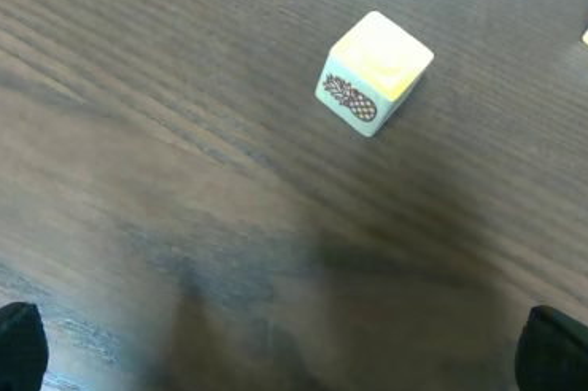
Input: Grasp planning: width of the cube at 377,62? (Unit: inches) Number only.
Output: 1.2
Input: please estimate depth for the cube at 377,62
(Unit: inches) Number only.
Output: 7.2
